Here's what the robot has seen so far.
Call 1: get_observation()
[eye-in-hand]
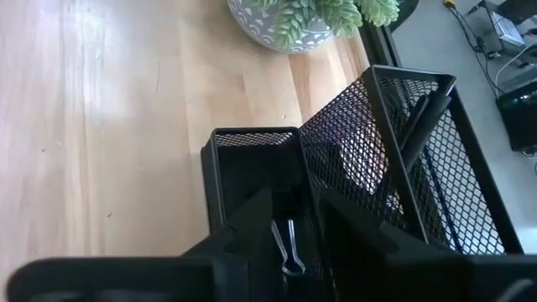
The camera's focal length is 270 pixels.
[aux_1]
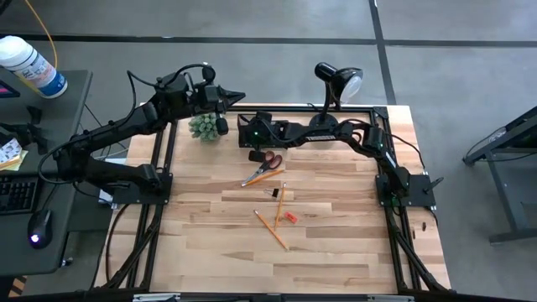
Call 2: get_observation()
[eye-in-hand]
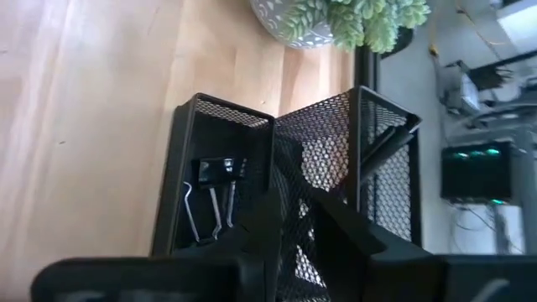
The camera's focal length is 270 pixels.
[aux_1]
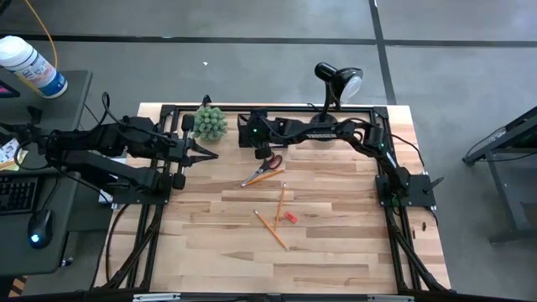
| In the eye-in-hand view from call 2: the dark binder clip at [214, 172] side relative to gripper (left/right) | left |
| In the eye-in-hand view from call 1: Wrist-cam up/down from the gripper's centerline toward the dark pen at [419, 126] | up |
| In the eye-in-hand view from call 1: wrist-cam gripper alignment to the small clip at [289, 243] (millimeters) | left: 2, down: 47 |
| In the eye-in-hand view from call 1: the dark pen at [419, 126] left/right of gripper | right |
